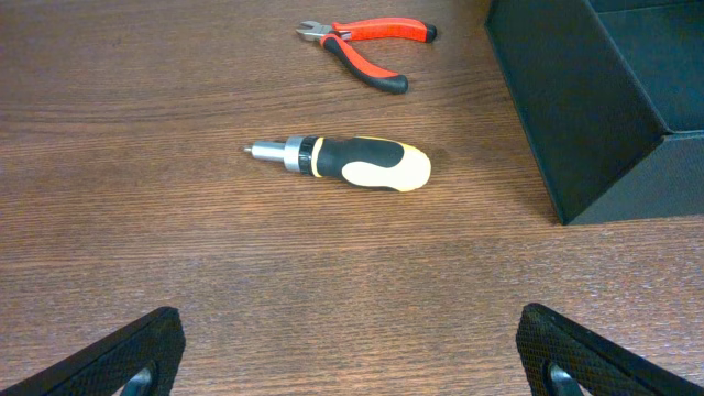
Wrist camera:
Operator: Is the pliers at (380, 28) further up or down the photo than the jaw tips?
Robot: Up
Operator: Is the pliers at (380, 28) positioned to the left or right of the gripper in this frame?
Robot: Right
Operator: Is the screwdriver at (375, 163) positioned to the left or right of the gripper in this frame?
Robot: Right
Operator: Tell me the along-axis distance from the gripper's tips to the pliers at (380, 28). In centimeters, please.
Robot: 24 centimeters
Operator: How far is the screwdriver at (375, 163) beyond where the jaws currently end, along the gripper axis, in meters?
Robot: 0.11 meters
